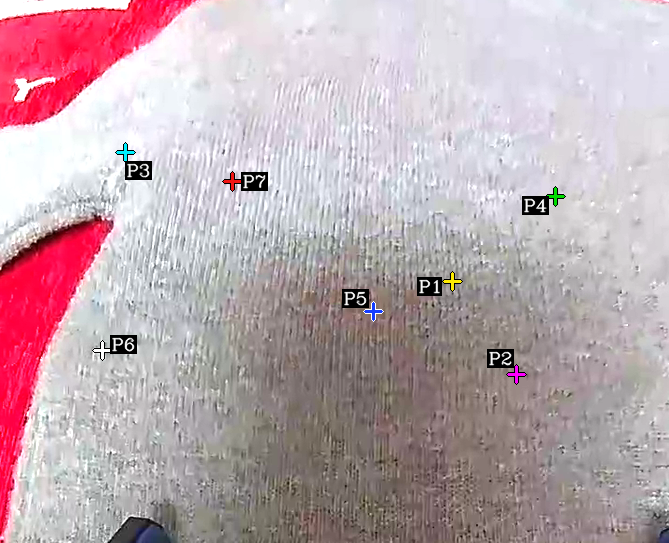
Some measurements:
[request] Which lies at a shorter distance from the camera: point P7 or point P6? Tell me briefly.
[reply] It's point P6.
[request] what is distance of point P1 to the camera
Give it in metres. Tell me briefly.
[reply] The camera is 0.138 metres from point P1.
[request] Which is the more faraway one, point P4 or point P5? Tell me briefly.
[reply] point P4
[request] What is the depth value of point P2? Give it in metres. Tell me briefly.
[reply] It's roughly 0.121 metres from the lens.
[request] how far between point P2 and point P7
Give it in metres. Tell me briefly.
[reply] It's about 0.095 metres.
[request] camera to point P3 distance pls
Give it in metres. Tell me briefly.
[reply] About 0.185 metres from the camera.
